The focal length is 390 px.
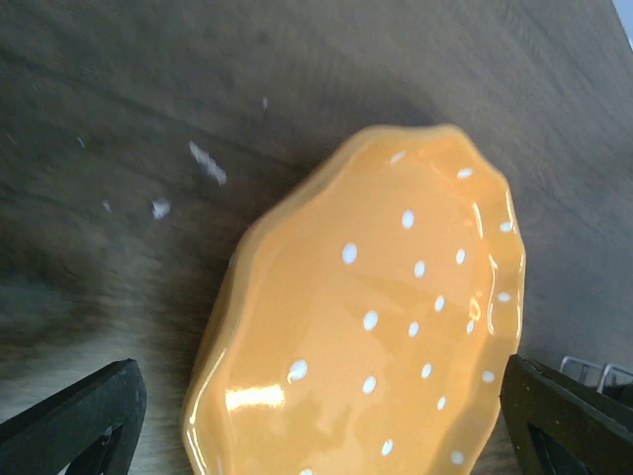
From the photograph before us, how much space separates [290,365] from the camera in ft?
0.48

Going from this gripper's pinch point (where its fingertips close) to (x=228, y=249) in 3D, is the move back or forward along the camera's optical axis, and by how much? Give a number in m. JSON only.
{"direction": "forward", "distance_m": 0.032}

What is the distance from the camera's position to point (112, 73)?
0.10 m

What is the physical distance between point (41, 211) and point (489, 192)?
182mm

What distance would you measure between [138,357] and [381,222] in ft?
0.34

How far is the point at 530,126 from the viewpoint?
253 mm

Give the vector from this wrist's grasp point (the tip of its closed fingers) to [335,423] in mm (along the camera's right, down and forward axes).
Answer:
(6, 44, 71)

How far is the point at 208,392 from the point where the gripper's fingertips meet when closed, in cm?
3.7

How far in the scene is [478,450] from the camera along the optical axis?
21.5cm

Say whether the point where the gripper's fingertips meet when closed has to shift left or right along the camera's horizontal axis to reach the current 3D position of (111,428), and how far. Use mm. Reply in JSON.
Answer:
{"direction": "left", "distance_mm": 45}

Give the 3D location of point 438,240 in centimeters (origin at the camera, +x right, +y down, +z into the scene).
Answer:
(5.8, 0.0, 19.0)

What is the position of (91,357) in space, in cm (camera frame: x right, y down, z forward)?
(-6.3, 3.2, 10.5)

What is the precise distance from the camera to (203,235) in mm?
121

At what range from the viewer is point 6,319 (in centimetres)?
9.3

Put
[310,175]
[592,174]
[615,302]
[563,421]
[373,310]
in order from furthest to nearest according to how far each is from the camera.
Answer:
[615,302] > [592,174] > [373,310] > [310,175] > [563,421]

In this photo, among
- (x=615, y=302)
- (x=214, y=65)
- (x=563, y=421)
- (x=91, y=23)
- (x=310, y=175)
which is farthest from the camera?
(x=615, y=302)

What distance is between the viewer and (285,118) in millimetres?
134

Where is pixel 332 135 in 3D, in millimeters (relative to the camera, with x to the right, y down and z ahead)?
(5, -40, 148)

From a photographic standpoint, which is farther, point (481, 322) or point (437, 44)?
point (481, 322)

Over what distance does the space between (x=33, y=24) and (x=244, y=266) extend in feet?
0.25

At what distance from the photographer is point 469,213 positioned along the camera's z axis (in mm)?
202

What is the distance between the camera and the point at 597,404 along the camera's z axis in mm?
67

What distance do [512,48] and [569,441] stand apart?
0.740ft

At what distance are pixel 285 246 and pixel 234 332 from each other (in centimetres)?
3.7

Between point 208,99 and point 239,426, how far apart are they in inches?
4.30

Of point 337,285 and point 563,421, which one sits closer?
point 563,421

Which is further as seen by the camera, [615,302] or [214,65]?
[615,302]
